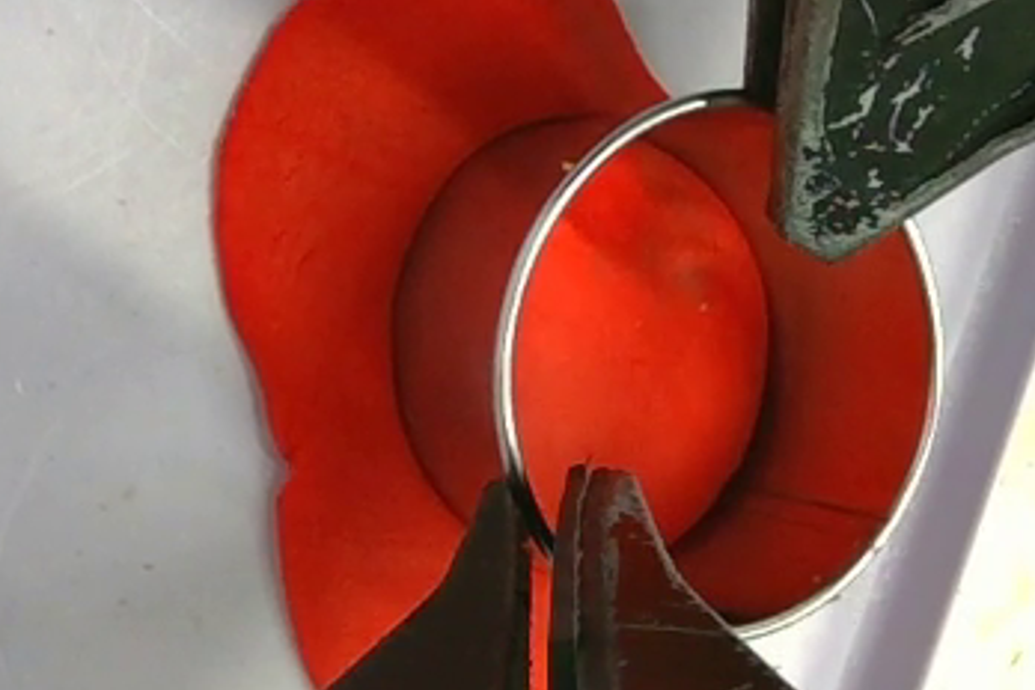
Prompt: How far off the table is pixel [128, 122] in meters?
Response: 0.000

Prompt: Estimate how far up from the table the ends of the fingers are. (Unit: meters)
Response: 0.031

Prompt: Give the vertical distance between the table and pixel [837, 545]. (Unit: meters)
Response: 0.027

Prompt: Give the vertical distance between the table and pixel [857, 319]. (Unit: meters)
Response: 0.021

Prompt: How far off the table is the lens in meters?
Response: 0.155

